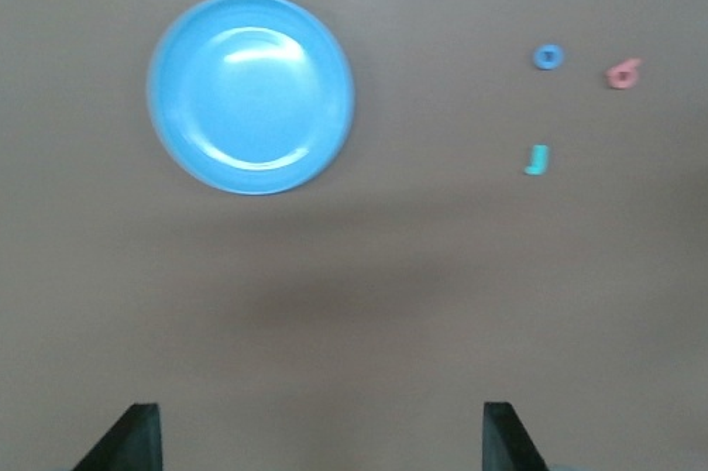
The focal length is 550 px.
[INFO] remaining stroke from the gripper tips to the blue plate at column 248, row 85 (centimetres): 41
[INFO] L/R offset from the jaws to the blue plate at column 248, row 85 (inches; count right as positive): -4
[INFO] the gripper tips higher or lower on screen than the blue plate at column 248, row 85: lower
